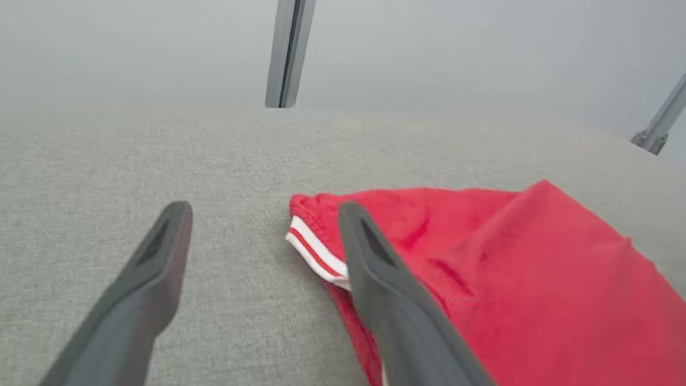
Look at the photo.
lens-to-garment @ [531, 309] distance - 18.7 centimetres
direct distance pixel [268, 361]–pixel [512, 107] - 93.4 centimetres
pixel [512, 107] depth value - 96.3 centimetres
